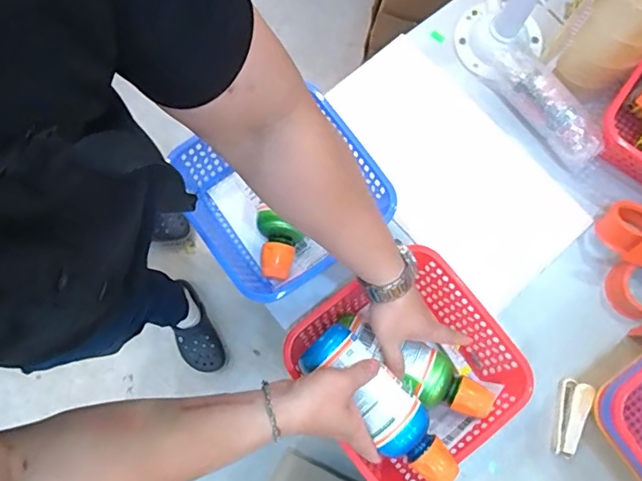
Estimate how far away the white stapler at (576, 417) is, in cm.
60.9
